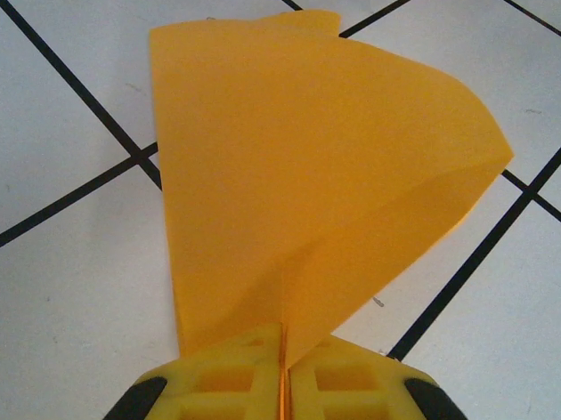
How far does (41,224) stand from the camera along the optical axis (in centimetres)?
10.4

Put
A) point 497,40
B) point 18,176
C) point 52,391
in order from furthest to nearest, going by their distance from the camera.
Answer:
point 497,40
point 18,176
point 52,391

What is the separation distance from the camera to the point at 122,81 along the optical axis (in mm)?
132

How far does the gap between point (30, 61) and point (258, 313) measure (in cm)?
12.6

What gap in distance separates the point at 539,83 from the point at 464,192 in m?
0.08

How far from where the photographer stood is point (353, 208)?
11.7 cm

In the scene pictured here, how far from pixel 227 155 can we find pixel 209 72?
3.7 centimetres

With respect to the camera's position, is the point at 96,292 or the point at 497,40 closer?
the point at 96,292

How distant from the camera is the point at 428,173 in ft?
0.42

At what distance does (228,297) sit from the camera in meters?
0.10

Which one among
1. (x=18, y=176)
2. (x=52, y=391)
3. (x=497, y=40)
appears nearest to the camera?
(x=52, y=391)

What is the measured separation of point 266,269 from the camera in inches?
4.06

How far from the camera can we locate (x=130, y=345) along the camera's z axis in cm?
9.3

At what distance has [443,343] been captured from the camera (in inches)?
4.02

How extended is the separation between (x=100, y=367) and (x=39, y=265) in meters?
0.03

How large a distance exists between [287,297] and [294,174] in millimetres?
41

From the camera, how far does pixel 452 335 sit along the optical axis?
0.340 feet

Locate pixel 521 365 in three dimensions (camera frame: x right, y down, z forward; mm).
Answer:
(70, 45, 102)

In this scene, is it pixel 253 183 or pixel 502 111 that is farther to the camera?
pixel 502 111

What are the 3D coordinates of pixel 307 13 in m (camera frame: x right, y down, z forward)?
(0.012, -0.087, 0.157)

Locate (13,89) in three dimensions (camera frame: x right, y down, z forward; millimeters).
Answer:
(-95, -43, 124)

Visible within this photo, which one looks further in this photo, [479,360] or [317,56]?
[317,56]
